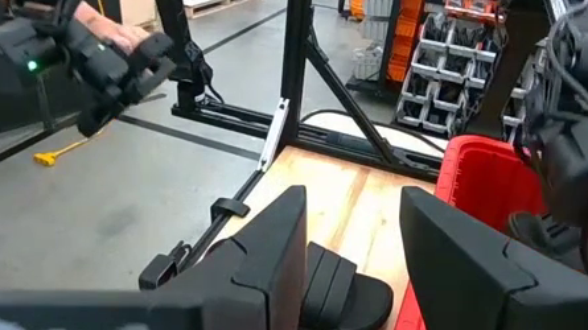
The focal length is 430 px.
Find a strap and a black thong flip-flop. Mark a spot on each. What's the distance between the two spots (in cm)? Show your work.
Strap: at (330, 271), depth ~ 56.4 cm
Black thong flip-flop: at (349, 298), depth ~ 55.8 cm
Offset in the image plane ~ 4.2 cm
Depth offset = 56.4 - 55.8 = 0.6 cm
Straight-line distance = sqrt(offset in the image plane**2 + depth offset**2) = sqrt(4.2**2 + 0.6**2) = 4.2 cm
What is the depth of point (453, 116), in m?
2.37
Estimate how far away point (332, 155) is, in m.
0.87
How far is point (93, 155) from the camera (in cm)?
204.3
